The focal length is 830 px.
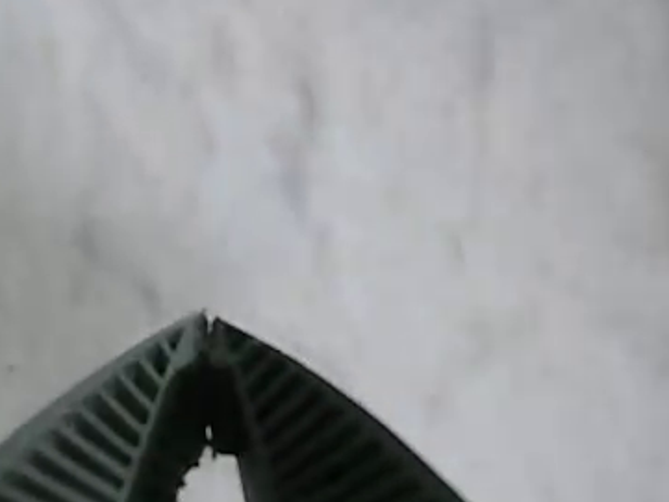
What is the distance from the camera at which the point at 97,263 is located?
0.15 meters

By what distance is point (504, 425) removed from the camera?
155mm

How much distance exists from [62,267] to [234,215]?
3.5 centimetres

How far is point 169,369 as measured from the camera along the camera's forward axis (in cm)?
11.4

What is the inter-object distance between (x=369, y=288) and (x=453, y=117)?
0.111 ft

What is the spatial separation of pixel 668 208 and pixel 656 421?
0.121 ft

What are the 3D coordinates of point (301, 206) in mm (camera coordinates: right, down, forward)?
(-6, -8, 152)

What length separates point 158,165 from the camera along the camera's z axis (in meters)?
0.15

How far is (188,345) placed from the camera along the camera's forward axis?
0.12 m

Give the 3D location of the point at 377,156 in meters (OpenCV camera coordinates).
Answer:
(0.008, -0.017, 0.150)

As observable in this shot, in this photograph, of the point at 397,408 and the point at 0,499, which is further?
the point at 397,408

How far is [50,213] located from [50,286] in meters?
0.01

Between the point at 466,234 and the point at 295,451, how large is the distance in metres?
0.06

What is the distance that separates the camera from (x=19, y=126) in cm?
15.2

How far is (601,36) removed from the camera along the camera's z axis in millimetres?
146

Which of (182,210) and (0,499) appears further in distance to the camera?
(182,210)

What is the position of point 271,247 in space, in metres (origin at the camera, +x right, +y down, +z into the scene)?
(-0.012, -0.001, 0.153)

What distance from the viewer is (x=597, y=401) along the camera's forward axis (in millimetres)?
154

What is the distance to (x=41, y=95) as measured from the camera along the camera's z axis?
0.15 metres

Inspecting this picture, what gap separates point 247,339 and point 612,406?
70 mm
